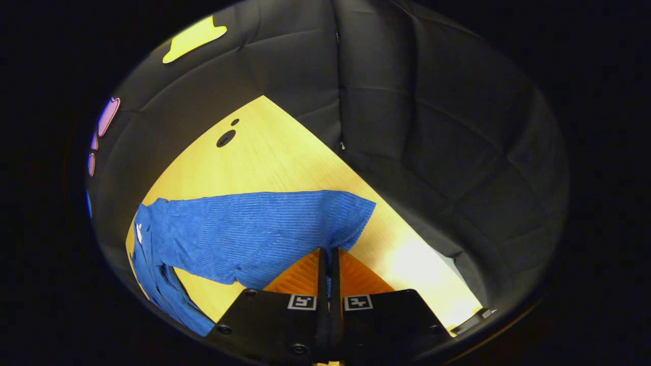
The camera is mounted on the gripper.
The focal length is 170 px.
What's the distance from my viewpoint to the point at [264, 229]? Round it.
Answer: 16 cm
Q: distance between point [436, 204] and point [205, 211]? Round it.
Answer: 72 cm
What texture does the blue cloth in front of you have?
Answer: The blue cloth has a ribbed texture with fine lines, like corduroy.
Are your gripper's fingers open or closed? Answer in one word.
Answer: Closed
Estimate the real-world distance between the point at [264, 229] and the yellow table at [264, 147]. Round it.
Answer: 15 cm
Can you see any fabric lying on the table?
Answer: Yes, blue fabric.
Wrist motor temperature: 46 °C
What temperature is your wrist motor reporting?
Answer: My wrist motor is reporting 46 °C.
In three-dimensional space, how far apart are point [413, 256] and point [364, 68]? Round it.
Answer: 54 cm
